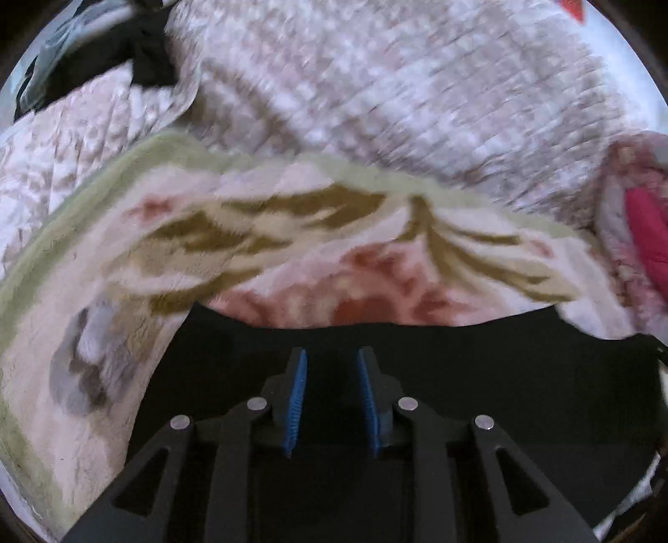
Operator: Which has the lower depth value, the surface at 474,284 or the surface at 345,125?
Robot: surface at 474,284
Operator: Camera-wise, the surface at 379,81 or the surface at 151,297, which is closer?
Robot: surface at 151,297
Operator: what depth is the surface at 513,221 at
In inches, please. Digits only.
Robot: 12.1
Operator: Please compare the surface at 349,454 and the surface at 386,136 and say which is nearer to the camera.
Robot: surface at 349,454
